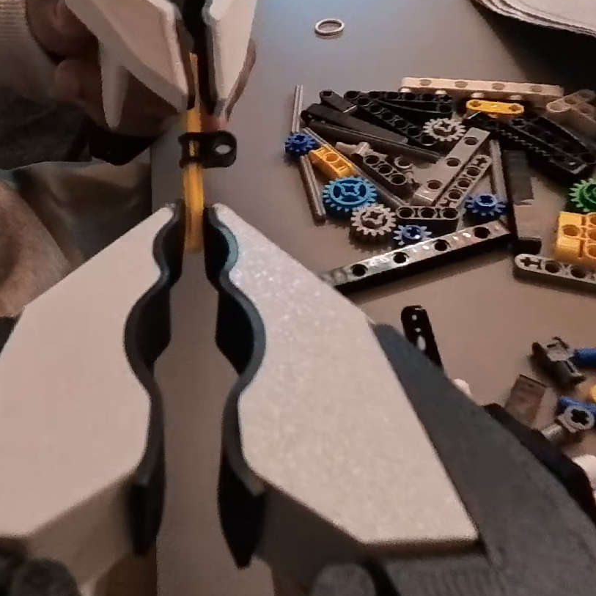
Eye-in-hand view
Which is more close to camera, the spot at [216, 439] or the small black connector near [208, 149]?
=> I'd say the small black connector near [208, 149].
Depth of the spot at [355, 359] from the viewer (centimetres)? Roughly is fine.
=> That's 9 centimetres.
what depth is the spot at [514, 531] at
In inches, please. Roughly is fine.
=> It's 3 inches away.
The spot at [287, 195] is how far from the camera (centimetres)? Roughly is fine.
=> It's 26 centimetres away.
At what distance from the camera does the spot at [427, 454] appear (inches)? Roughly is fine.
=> It's about 3 inches away.
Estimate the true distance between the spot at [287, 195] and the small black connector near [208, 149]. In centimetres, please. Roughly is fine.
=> Approximately 12 centimetres.
